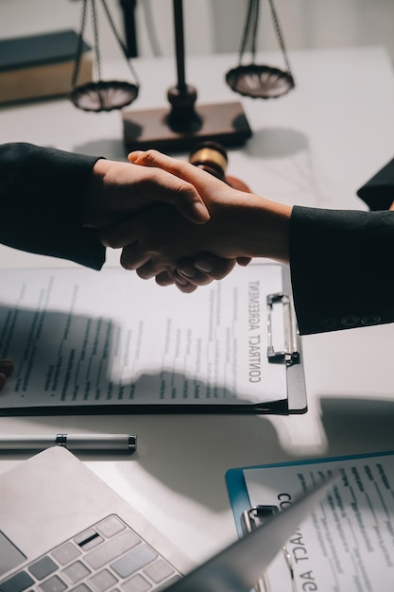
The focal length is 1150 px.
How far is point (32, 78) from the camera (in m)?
2.005
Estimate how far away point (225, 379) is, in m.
1.336
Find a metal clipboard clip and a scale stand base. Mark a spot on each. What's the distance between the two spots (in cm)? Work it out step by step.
Metal clipboard clip: pixel (289, 331), depth ≈ 139.1 cm
Scale stand base: pixel (177, 141), depth ≈ 181.3 cm
Difference across the image ≈ 32.1 cm
Depth difference = 181.3 - 139.1 = 42.2 cm
Total distance = √(difference across the image² + depth difference²) = √(32.1² + 42.2²) = 53.0 cm
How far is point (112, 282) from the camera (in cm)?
150.6
